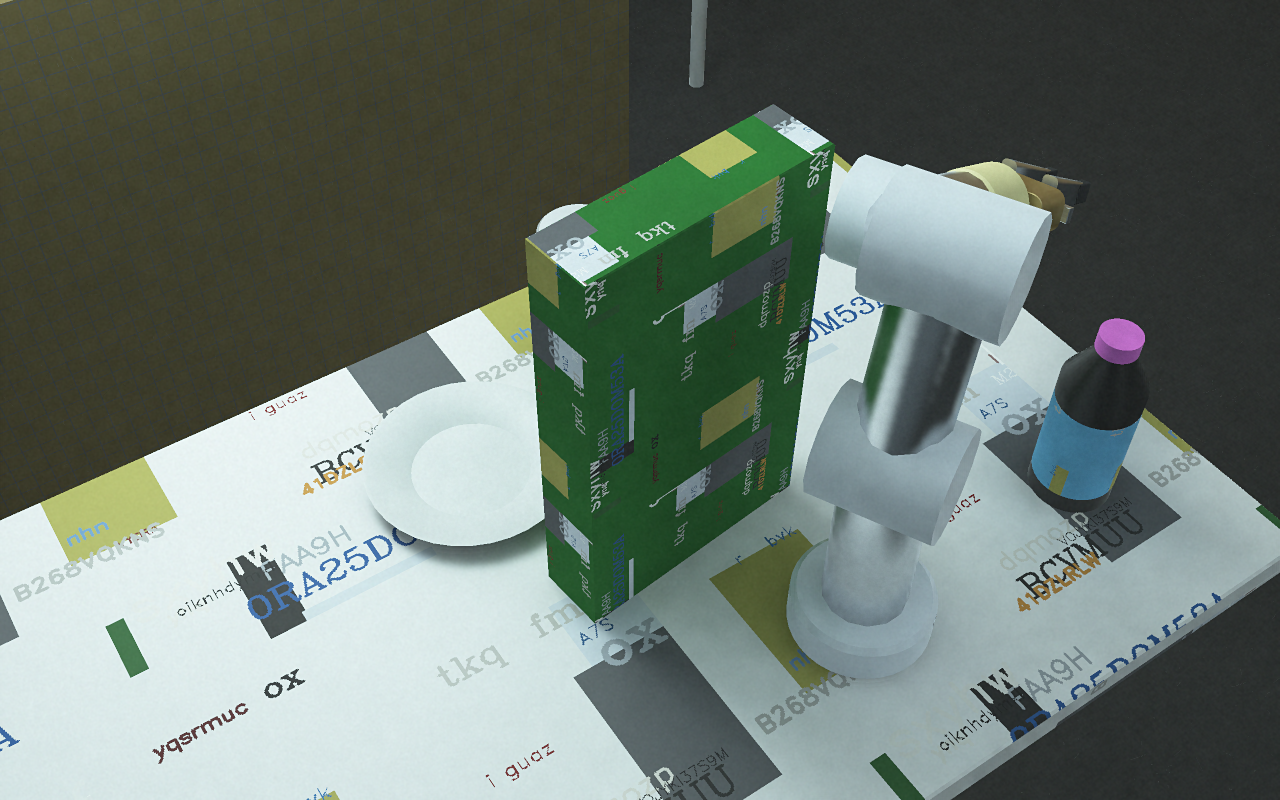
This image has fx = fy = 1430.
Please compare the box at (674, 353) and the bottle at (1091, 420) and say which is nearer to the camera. The box
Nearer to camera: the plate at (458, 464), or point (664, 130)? The plate at (458, 464)
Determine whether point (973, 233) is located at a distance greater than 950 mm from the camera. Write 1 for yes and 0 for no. 0
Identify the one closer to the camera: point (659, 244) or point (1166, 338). Point (659, 244)
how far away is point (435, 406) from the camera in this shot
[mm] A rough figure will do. Approximately 1095 mm
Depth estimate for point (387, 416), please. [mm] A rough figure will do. Approximately 1084 mm
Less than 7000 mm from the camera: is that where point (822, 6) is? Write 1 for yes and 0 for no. 1
